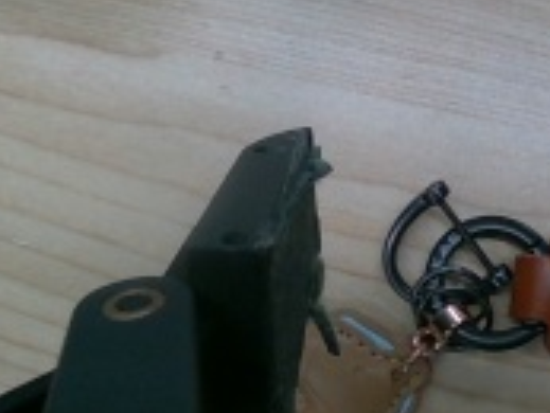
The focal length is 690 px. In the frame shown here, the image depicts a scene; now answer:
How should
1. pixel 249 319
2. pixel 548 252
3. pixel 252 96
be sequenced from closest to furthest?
1. pixel 249 319
2. pixel 548 252
3. pixel 252 96

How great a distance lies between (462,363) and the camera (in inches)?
5.61

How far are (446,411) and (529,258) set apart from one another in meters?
0.04

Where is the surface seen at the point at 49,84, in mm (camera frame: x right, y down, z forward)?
(-50, -28, 166)

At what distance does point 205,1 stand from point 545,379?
11.2 cm

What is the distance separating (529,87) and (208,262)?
0.320 ft

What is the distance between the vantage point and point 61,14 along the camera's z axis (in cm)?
16.7

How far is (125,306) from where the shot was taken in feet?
0.24

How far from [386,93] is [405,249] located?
34 millimetres

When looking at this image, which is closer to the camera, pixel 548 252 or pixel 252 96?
pixel 548 252

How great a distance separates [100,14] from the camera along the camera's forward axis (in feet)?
0.54

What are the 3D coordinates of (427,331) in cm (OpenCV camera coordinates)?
(3.2, 2.6, 14.1)

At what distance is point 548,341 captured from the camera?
13.1 cm

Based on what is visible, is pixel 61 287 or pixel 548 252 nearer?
pixel 548 252

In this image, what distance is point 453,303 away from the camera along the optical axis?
13.8 centimetres

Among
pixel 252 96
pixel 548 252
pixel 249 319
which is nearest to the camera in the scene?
pixel 249 319

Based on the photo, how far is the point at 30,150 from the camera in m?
0.17

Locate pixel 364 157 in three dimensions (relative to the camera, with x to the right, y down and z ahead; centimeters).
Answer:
(2.0, -1.1, 15.0)

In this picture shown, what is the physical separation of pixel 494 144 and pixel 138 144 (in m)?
0.08

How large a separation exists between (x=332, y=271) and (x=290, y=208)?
0.229 ft

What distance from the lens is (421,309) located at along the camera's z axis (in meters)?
0.14

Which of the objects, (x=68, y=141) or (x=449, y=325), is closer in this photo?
(x=449, y=325)

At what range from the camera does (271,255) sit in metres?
0.07
